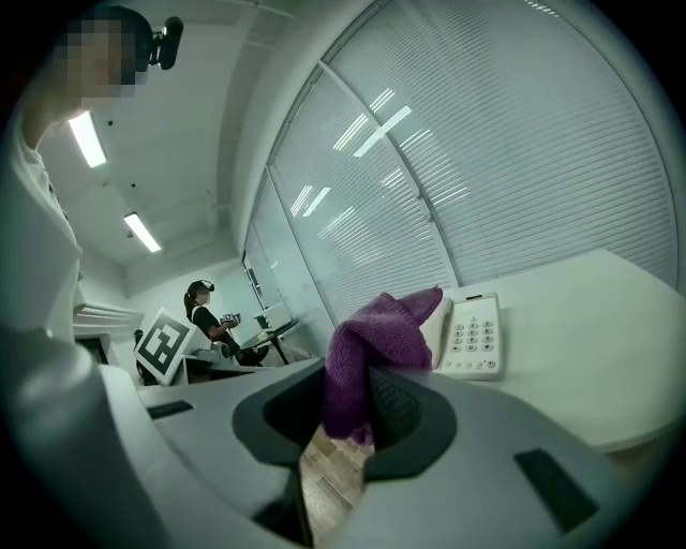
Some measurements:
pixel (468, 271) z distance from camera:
2 feet
